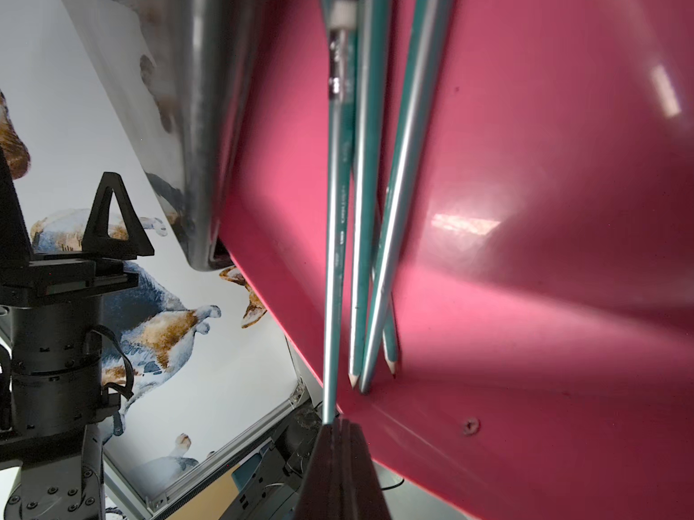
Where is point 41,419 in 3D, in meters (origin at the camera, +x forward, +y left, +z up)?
(0.222, 0.232, -0.113)

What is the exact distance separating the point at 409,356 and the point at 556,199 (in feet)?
0.29

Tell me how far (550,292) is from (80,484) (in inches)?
13.94

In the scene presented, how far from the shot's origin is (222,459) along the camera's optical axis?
0.69 m

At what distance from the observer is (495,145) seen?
6.4 centimetres

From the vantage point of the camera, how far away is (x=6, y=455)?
210 mm

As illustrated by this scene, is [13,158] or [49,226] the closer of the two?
[13,158]

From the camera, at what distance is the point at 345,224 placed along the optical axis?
0.09 metres

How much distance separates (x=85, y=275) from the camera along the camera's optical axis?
23.3 centimetres

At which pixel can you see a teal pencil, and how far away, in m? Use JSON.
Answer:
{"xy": [333, 228], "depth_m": 0.093}

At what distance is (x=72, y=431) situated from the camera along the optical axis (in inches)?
9.39

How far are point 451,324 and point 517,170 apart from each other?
54mm

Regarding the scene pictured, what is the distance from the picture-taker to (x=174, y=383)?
601 millimetres

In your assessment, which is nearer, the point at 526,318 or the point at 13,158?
the point at 526,318

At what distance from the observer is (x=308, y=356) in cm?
15.3

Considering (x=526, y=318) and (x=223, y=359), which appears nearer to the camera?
(x=526, y=318)

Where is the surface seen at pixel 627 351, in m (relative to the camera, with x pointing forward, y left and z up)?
(0.071, -0.066, -0.020)

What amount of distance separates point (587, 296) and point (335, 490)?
71 millimetres
